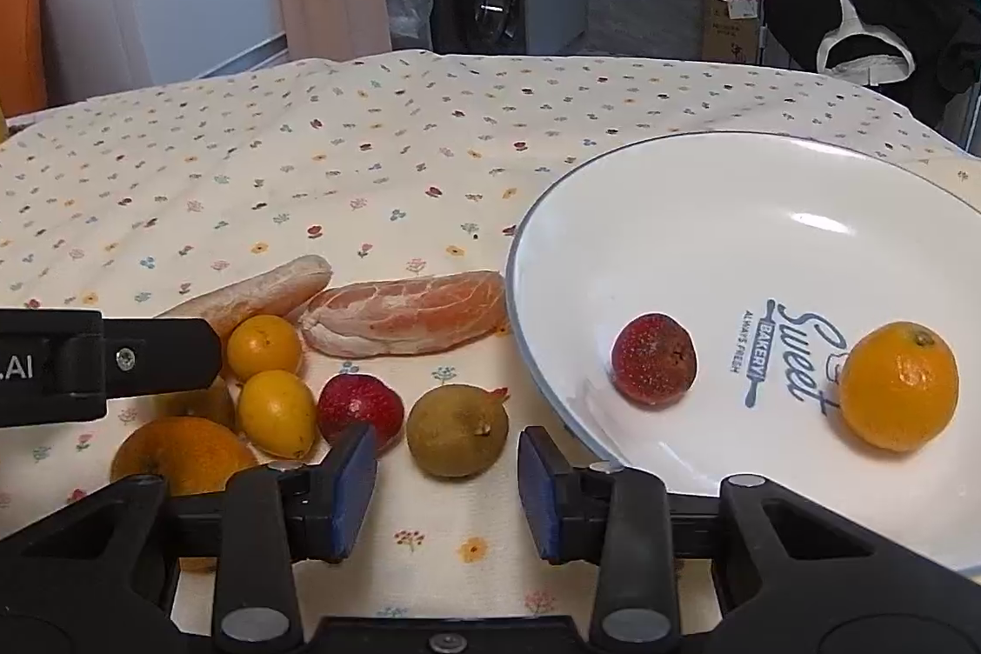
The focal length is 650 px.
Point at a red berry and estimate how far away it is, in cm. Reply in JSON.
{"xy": [653, 354], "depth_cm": 17.7}
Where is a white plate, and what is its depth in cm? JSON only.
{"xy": [750, 236], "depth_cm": 24.0}
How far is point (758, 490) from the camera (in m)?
0.08
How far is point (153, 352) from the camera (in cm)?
13.6
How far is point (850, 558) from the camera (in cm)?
6.0
